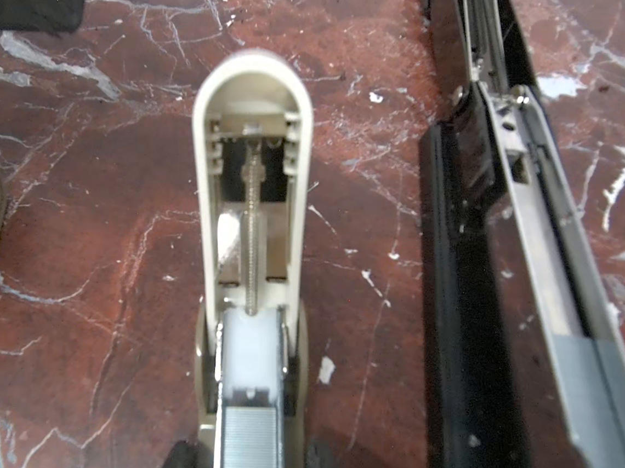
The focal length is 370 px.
Report the depth value at the point at 348,248. -> 13.2 centimeters
Give me the range from the camera to the point at 473,124. -> 12.8 centimeters
What distance separates the point at 467,227 from the camera? -> 12.5 centimeters
closest to cam between the point at 444,347 and the point at 317,59? -> the point at 444,347
